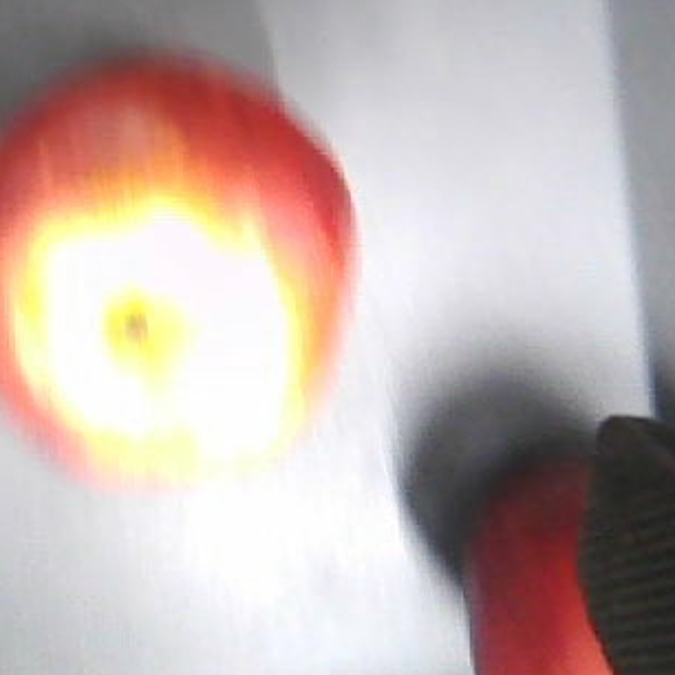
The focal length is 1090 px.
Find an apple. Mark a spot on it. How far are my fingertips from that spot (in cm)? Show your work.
Where the fingertips would meet: at (188, 509), depth ≈ 12.0 cm
Apple: at (142, 243), depth ≈ 16.8 cm
Forward = object depth - fingertip depth = 16.8 - 12.0 = 4.8 cm
Right of the fingertips ≈ -0.7 cm
Down from the fingertips ≈ -2.9 cm
Distance = √(forward² + right² + down²) = √(4.8² + (-0.7)² + (-2.9)²) = 5.7 cm
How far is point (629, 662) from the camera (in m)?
0.11
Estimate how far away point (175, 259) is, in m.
0.17
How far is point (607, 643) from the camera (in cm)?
11.6
